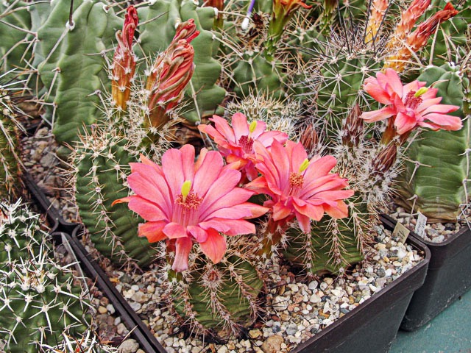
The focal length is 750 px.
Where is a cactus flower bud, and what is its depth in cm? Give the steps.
Pixel: (124, 60)
Opposite edges: (118, 107), (131, 6)
Size in pixels = √((131 - 118)² + (107 - 6)²) = 102 px
Physical size ≈ 5.4 cm
Depth = focal length · physical size / size in pixels = 750 · 5.4 / 102 = 39.7 cm
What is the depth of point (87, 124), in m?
0.47
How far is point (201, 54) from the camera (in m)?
0.46
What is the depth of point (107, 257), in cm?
43.4
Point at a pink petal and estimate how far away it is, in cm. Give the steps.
Pixel: (207, 172)
Opposite edges: (198, 195), (216, 151)
Size in pixels = √((216 - 198)² + (195 - 151)²) = 48 px
Physical size ≈ 2.1 cm
Depth = focal length · physical size / size in pixels = 750 · 2.1 / 48 = 32.8 cm
